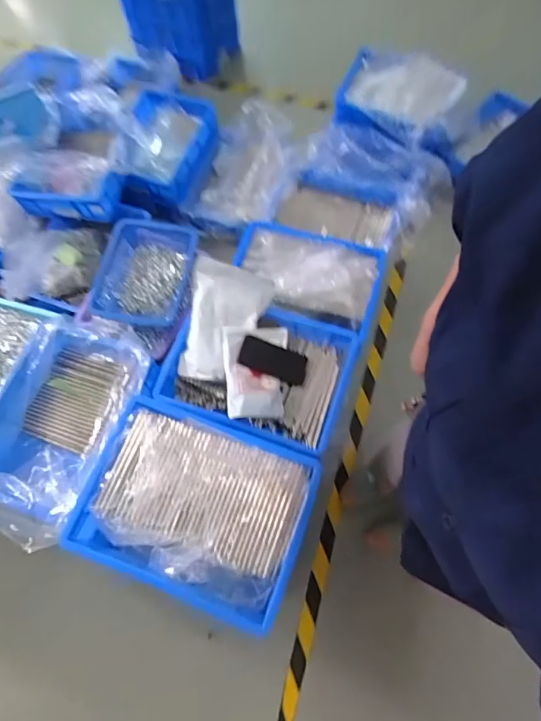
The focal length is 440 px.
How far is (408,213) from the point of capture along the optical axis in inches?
54.07

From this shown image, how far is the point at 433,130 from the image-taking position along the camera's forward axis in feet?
5.05

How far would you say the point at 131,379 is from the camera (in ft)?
3.33

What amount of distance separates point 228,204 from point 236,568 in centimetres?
121.5

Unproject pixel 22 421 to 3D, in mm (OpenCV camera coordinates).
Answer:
(-605, 149, 1061)

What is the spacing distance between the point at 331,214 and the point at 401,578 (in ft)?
3.73

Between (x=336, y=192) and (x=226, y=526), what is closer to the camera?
(x=226, y=526)

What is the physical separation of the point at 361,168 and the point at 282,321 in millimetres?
731

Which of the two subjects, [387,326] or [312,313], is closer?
[312,313]

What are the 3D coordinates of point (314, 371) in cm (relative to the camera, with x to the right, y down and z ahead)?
(10.5, 2.6, 103.2)

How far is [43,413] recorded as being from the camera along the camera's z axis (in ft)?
3.56

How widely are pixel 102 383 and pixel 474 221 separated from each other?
1.03 meters

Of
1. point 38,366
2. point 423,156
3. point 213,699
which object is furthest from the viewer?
point 423,156

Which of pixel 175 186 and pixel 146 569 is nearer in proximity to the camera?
pixel 146 569

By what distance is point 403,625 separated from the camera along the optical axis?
121.1 cm

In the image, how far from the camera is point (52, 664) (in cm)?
131.6

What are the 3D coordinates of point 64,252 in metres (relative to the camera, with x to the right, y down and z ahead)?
(-0.677, -0.354, 1.428)

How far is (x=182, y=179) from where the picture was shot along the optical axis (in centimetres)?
158.9

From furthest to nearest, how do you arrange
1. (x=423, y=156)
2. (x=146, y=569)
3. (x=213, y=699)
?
(x=423, y=156)
(x=213, y=699)
(x=146, y=569)

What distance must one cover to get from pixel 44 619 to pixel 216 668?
0.59 meters

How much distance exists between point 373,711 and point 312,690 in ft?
0.54

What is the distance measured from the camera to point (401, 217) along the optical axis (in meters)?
1.37

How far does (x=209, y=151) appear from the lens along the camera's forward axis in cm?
169.3
